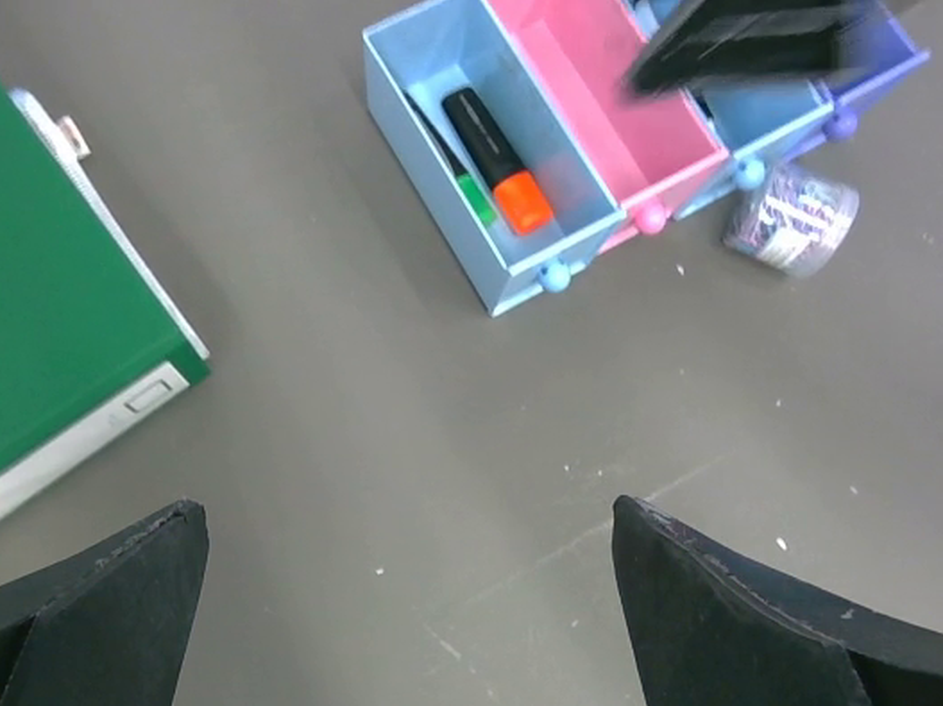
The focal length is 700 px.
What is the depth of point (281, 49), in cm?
46.8
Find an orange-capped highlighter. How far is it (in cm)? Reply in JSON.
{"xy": [521, 201], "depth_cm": 43.7}
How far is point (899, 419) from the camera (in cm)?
45.2
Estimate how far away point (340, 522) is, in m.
0.415
